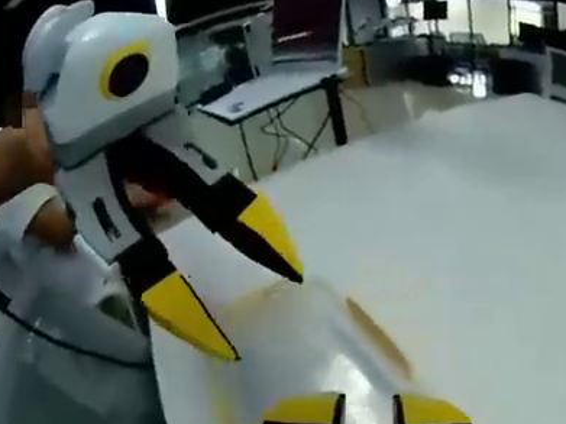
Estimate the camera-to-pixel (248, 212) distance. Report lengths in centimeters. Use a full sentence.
The distance from the camera to pixel (248, 212) is 16 centimetres.

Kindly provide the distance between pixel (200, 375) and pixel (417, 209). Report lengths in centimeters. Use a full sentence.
In the real scene, pixel (200, 375) and pixel (417, 209) are separated by 32 centimetres, point to point.

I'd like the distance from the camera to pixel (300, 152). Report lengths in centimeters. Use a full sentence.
In camera coordinates, pixel (300, 152) has a depth of 100 centimetres.

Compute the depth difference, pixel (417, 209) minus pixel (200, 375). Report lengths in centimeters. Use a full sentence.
The range offset of pixel (417, 209) beyond pixel (200, 375) is 11 centimetres.

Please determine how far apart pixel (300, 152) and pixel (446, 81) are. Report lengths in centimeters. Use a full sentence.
Pixel (300, 152) and pixel (446, 81) sit about 443 centimetres from each other.

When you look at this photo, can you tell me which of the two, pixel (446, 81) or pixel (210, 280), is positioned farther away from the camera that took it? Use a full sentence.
Of pixel (446, 81) and pixel (210, 280), the one with the larger depth is pixel (446, 81).

